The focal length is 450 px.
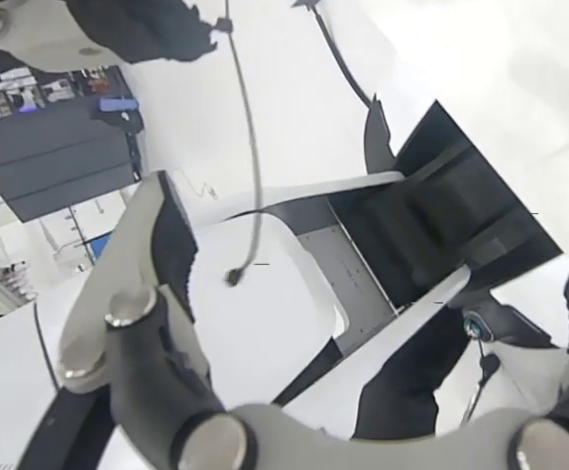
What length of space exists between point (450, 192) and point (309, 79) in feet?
3.714

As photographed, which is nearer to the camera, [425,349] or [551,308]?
[551,308]

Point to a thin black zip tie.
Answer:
(255,145)

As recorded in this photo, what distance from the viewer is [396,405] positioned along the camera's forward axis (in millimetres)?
956

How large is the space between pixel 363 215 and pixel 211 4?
1.922 m

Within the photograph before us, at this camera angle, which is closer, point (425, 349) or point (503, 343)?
point (503, 343)

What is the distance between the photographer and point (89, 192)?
16.297ft

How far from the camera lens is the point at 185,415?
77 mm

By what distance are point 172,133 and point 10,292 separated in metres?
2.645

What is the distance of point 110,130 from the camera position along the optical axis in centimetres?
457.0

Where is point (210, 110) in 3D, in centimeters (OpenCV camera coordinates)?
(-43.5, -79.1, 281.1)

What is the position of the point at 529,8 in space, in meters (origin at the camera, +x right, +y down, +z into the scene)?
(0.120, -0.111, 0.181)

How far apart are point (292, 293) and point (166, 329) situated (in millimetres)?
327

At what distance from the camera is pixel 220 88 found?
2509 millimetres

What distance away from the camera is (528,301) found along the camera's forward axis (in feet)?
2.325

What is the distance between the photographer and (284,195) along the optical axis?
0.534m

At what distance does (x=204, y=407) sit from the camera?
7.7cm

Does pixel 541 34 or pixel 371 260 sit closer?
pixel 541 34
